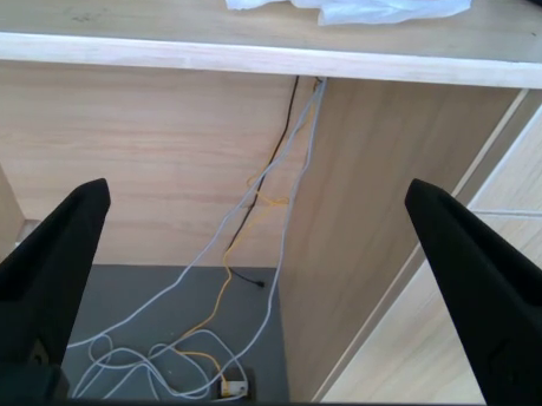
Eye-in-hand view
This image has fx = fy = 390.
camera proximity point (488, 109) vs point (259, 196)	point (488, 109)
range to point (213, 341) (cm)	107.0
point (184, 23) depth estimate (cm)	26.8
point (448, 228) camera distance (cm)	11.2
